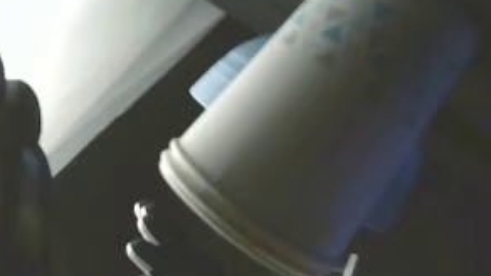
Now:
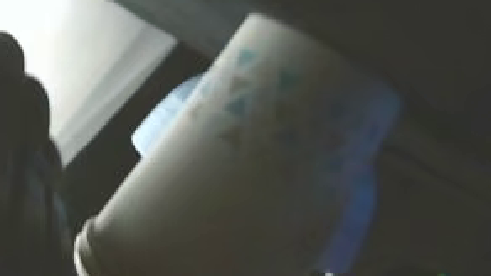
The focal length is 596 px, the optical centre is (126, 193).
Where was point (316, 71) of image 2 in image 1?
[409, 5]
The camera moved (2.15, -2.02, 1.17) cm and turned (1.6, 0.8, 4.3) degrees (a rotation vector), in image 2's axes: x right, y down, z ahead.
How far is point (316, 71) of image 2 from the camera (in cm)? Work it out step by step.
Match in image 1: (409, 5)
Lens distortion: too large to triangulate
Estimated depth ≈ 13.4 cm
